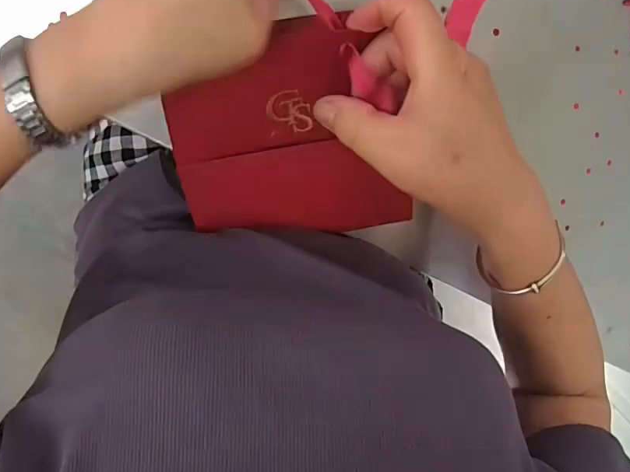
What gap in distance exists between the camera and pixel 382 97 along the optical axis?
9.68 inches

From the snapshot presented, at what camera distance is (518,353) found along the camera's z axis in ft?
0.988

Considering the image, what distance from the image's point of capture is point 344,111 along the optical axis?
0.235 meters

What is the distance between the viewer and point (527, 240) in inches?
9.22

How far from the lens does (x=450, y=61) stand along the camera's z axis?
20.6 centimetres

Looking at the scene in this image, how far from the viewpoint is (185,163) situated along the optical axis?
0.268 metres

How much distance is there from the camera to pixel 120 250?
0.295 meters

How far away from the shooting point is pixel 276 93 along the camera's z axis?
10.02 inches
